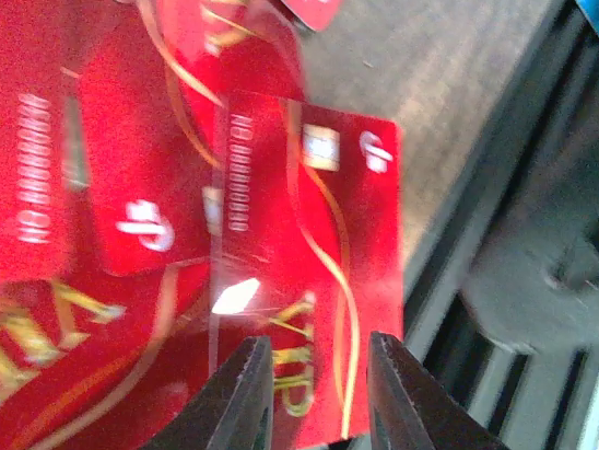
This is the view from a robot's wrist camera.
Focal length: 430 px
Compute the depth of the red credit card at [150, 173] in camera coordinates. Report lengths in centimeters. The camera is 9 centimeters from the red credit card at [150, 173].
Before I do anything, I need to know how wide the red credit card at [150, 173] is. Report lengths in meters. Close to 0.02 meters.
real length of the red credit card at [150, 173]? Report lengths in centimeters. I make the red credit card at [150, 173] about 5 centimeters.
